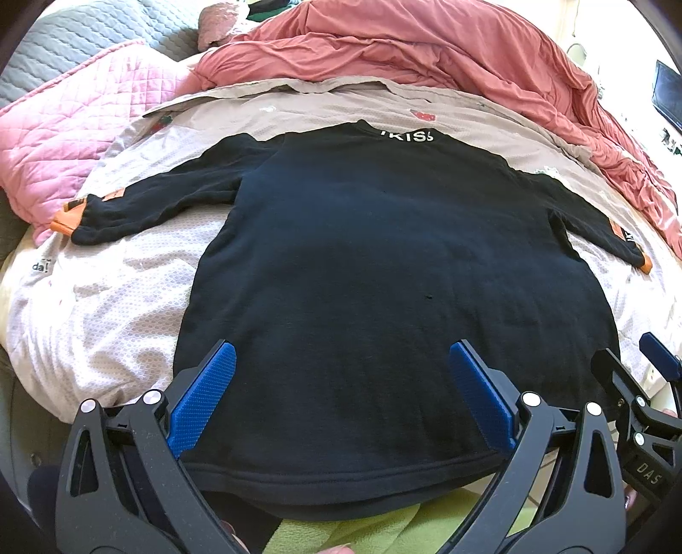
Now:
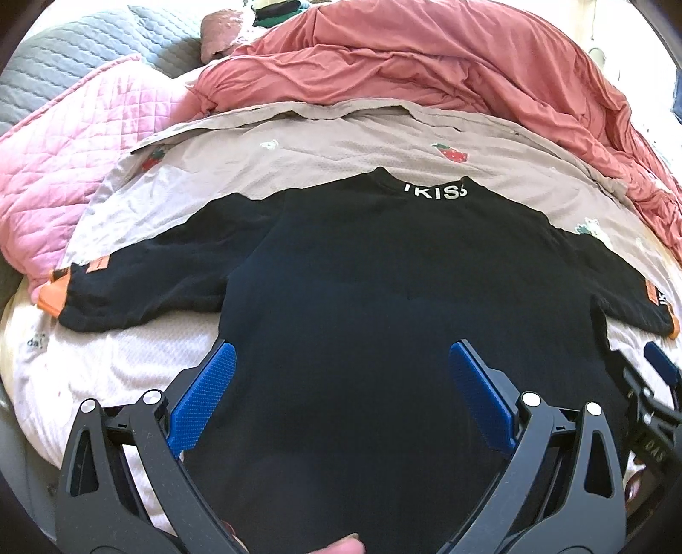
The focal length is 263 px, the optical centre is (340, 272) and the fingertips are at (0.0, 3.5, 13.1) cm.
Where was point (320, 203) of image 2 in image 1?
[313, 140]
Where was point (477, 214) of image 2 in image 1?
[441, 152]
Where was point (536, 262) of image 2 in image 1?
[493, 184]
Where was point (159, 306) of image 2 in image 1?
[178, 204]
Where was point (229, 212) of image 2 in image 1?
[239, 144]
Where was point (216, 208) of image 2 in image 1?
[227, 143]
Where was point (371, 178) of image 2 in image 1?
[354, 126]
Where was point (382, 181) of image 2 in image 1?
[362, 128]
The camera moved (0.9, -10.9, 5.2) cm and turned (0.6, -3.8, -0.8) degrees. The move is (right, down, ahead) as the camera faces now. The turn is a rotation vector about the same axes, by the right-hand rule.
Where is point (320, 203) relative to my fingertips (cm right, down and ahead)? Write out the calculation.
Same point in image 1: (313, 140)
Lens distortion: too large to triangulate
Depth ~ 29.9 cm
Right of the camera ~ -2.3 cm
Down from the camera ~ -8.1 cm
Offset = (right, down, depth) - fingertips = (-2.3, -8.1, 29.9) - (0.0, 3.5, 13.1) = (-2.3, -11.6, 16.8) cm
Would closing now pinch that exact spot? no
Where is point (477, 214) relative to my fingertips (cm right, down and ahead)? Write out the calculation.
Same point in image 1: (441, 152)
Lens distortion: too large to triangulate
Depth ~ 29.6 cm
Right of the camera ~ 17.3 cm
Down from the camera ~ -7.3 cm
Offset = (right, down, depth) - fingertips = (17.3, -7.3, 29.6) - (0.0, 3.5, 13.1) = (17.3, -10.8, 16.5) cm
Would closing now pinch that exact spot? no
